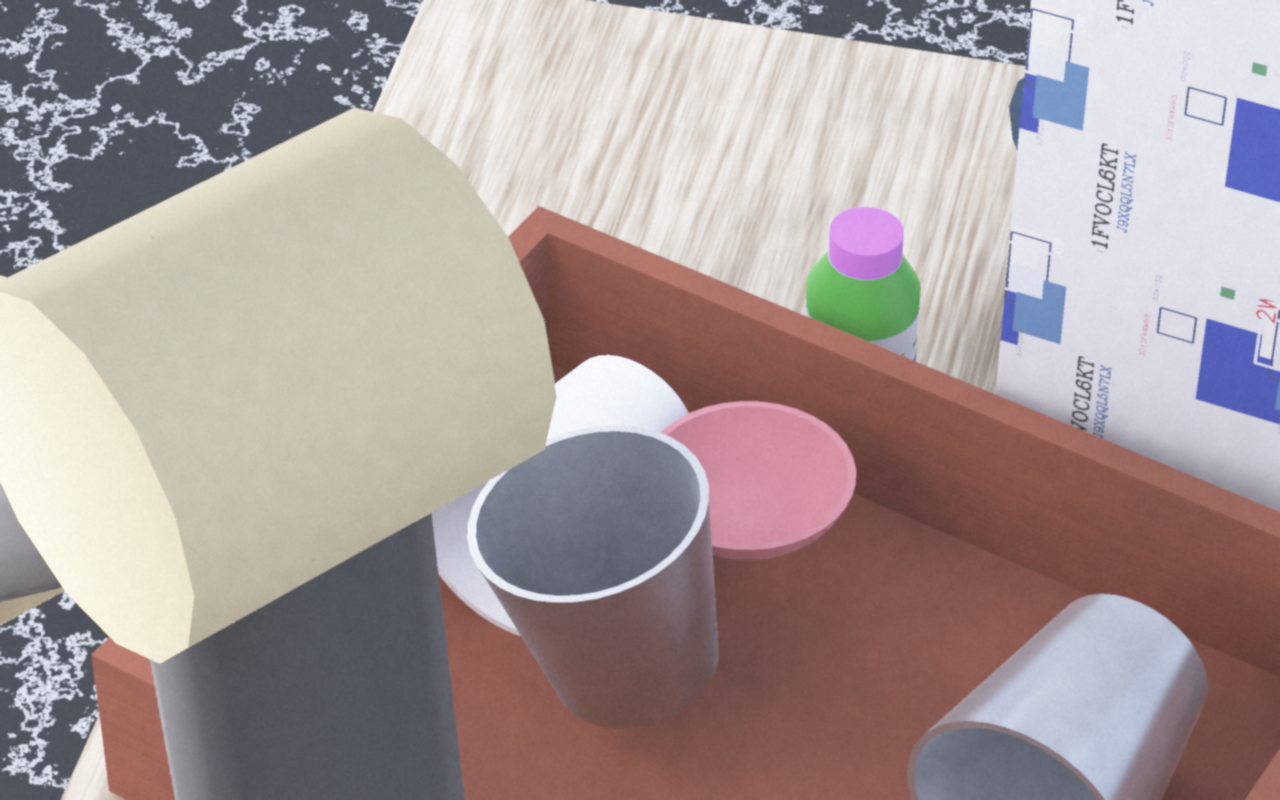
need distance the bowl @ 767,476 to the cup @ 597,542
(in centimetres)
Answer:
Around 9 cm.
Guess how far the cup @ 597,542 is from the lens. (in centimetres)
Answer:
Around 151 cm.
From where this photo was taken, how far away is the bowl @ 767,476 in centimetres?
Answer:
Around 157 cm.
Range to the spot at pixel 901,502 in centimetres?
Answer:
Around 162 cm.
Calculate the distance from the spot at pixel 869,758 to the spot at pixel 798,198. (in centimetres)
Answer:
Around 33 cm.
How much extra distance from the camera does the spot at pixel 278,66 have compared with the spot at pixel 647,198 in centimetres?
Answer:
Around 150 cm.
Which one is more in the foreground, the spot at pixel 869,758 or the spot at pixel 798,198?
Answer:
The spot at pixel 869,758.
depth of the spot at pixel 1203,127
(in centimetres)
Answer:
Around 145 cm.
